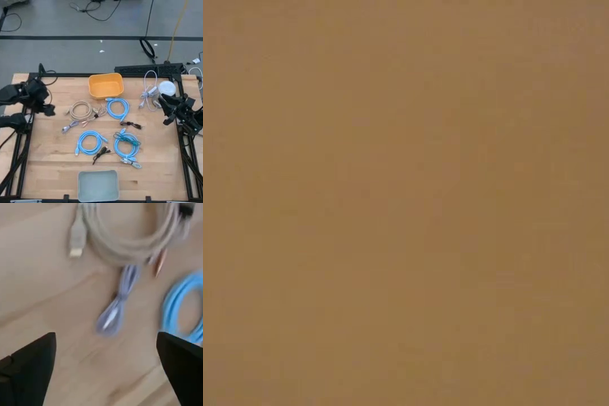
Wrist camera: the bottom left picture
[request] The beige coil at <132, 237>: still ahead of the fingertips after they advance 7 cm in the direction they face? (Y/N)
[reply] Y
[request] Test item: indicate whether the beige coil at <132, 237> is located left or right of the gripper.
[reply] Right
